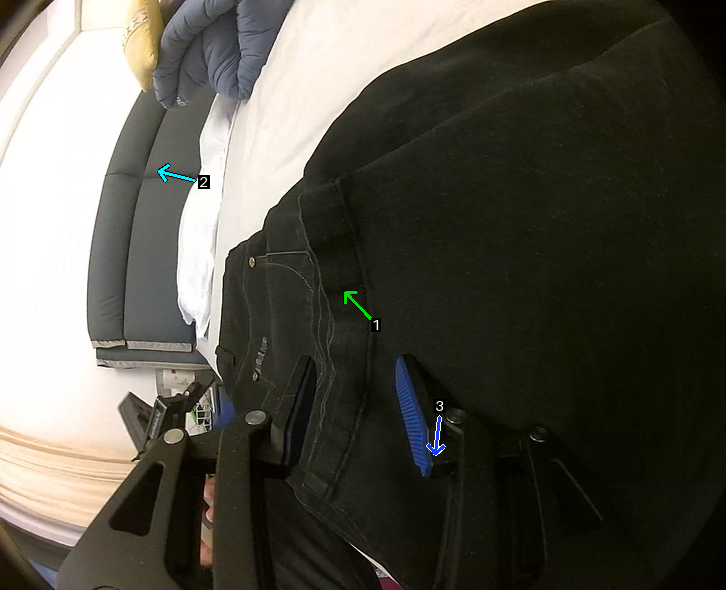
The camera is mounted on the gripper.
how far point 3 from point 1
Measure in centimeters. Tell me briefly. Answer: Point 3 and point 1 sit about 9.0 cm from each other.
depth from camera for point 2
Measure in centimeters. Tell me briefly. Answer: Point 2 sits 115.8 cm from the camera.
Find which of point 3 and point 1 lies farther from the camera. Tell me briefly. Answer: From the camera's viewpoint, the farther of point 3 and point 1 is point 1.
